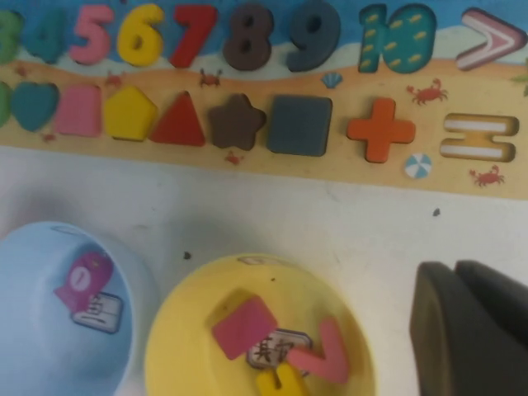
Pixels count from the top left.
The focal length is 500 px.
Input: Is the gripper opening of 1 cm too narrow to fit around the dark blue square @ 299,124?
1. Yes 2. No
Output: 1
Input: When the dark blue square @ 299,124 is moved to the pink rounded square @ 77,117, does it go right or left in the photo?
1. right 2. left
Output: 2
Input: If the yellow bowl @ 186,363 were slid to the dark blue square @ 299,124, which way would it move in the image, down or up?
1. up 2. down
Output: 1
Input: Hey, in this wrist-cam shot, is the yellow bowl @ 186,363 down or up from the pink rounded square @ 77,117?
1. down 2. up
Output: 1
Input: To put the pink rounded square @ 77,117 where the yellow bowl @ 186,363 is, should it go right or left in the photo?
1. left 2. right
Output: 2
